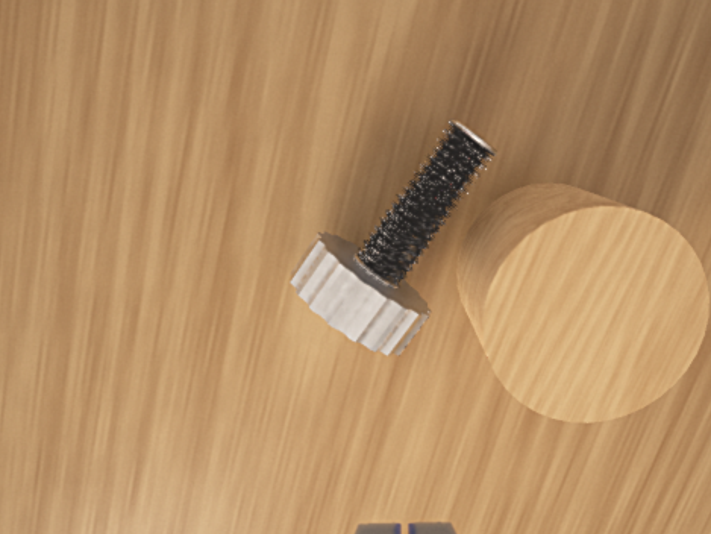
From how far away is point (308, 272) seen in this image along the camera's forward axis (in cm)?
16.3

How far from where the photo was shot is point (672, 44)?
0.173 metres

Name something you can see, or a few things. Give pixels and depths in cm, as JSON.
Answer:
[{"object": "cylinder", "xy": [581, 301], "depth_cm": 14.0}, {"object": "bolt", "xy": [379, 267], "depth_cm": 16.5}]

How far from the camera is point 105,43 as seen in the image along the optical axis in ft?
0.586

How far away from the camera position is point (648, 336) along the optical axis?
142mm

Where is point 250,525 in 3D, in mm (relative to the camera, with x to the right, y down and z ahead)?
(-36, 91, 214)

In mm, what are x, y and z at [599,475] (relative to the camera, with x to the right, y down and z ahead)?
(85, 73, 205)

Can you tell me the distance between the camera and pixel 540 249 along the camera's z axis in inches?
5.43

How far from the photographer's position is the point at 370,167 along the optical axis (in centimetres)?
18.4

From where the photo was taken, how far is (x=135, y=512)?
0.214m

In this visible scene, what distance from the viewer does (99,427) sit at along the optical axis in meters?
0.206
